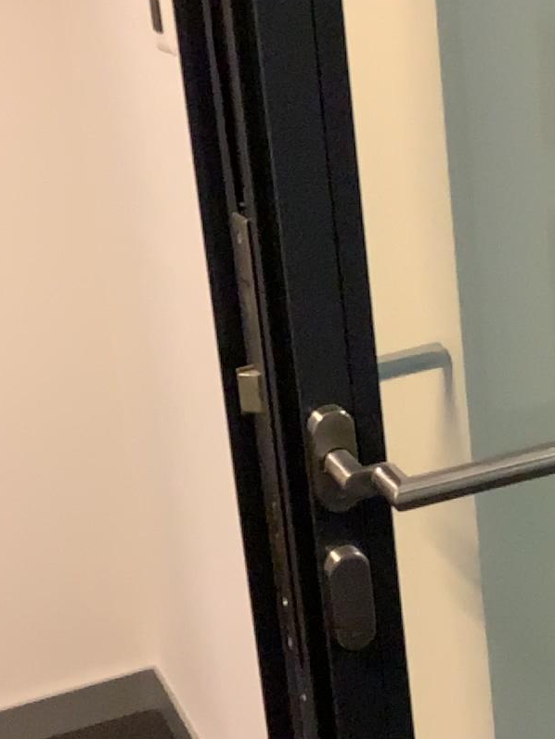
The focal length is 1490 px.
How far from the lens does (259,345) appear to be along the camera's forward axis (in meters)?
0.95

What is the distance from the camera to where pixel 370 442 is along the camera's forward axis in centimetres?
97

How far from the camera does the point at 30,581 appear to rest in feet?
8.57

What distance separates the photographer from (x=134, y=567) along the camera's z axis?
2.62 m

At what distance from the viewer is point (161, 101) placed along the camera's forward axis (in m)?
1.99

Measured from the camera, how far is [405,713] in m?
1.07

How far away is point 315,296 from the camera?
0.94 m

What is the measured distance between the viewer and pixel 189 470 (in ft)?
6.70
